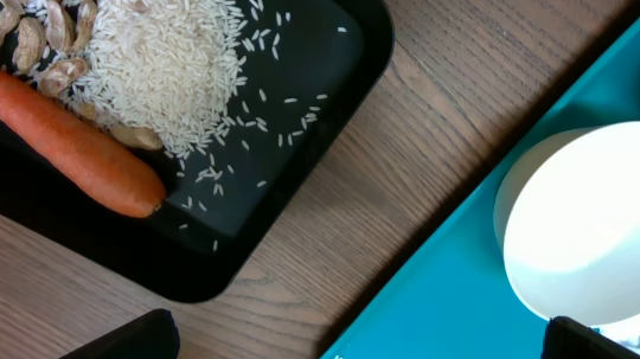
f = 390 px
Q1. Would a rule saying the gripper must be to the right of the carrot, in the camera's view, be satisfied?
A1. yes

Q2. If the gripper shifted slightly left, as seen from its camera, would its distance to the carrot become larger or smaller?
A2. smaller

